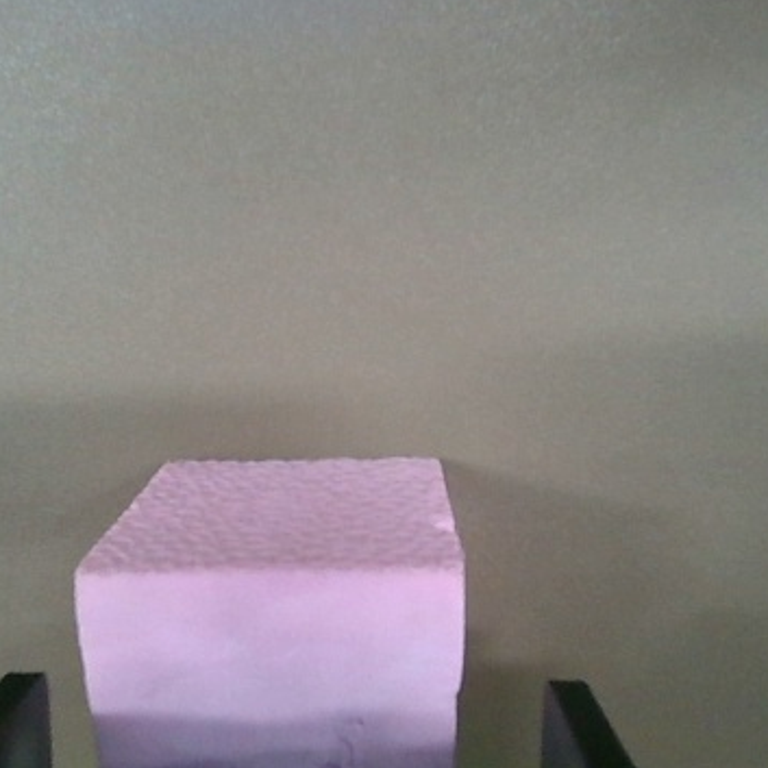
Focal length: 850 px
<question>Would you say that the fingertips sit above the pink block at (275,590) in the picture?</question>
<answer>No.</answer>
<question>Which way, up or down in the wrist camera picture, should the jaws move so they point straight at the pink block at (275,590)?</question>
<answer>The answer is up.</answer>
